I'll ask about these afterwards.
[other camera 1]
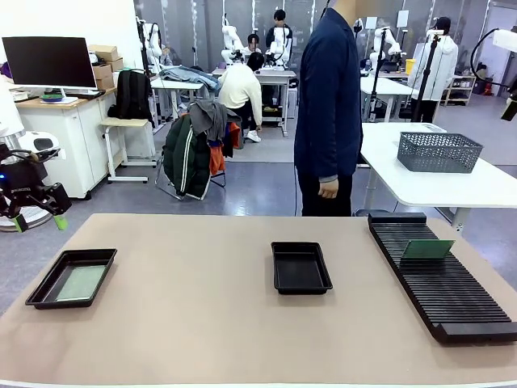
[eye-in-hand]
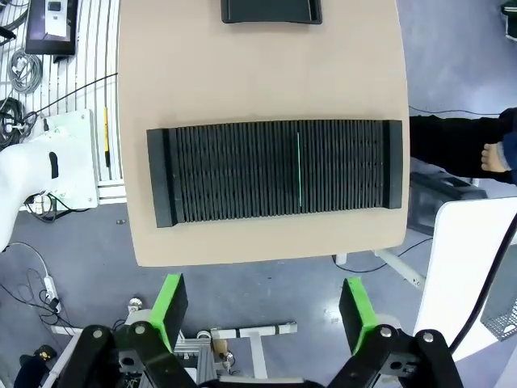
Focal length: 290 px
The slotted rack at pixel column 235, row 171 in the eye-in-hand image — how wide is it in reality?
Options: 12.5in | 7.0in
7.0in

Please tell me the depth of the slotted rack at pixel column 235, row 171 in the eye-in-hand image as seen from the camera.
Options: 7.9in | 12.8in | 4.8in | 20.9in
20.9in

